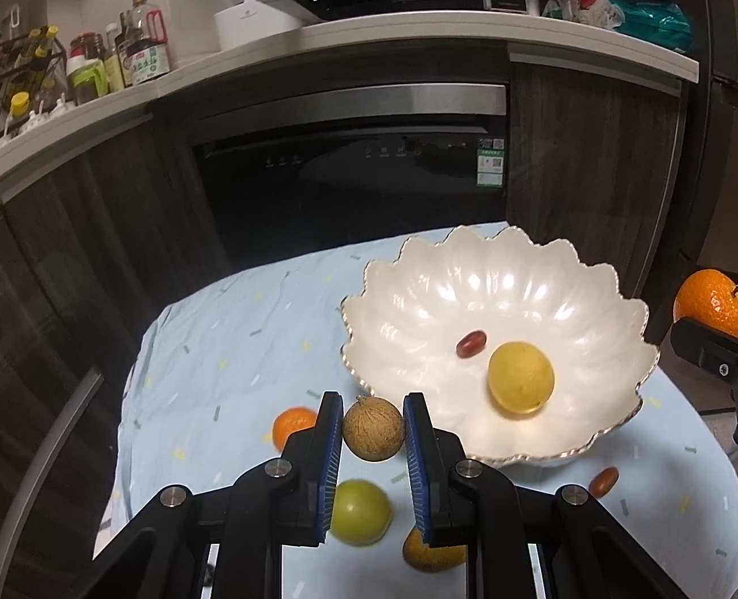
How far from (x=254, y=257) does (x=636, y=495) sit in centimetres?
78.1

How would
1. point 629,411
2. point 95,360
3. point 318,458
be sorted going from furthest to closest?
point 95,360 → point 629,411 → point 318,458

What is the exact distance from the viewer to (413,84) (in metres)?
0.458

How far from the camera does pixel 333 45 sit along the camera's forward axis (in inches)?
16.53

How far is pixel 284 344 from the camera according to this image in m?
0.373

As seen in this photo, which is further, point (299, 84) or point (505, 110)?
point (299, 84)

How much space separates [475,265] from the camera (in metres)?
0.389

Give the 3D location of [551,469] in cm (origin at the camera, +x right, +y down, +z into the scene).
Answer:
(14.4, 13.3, 22.5)

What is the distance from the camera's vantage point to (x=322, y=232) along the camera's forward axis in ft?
2.219

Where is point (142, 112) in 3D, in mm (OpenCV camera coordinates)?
(-430, -362, 492)

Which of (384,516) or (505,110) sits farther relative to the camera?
(505,110)

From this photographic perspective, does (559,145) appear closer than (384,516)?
No

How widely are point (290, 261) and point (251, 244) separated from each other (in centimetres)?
27.5

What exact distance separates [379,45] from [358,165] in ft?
0.701

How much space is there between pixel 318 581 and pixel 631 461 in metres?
0.265

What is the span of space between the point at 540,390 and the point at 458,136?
422mm

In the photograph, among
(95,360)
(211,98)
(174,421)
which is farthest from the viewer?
(211,98)

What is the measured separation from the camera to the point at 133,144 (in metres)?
0.490

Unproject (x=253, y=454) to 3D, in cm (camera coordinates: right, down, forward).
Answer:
(-10.0, 13.3, 26.9)

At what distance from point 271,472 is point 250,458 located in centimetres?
22.7

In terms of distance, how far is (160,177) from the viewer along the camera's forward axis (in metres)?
0.576

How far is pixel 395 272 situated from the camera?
36.8cm

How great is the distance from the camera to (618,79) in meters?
0.357
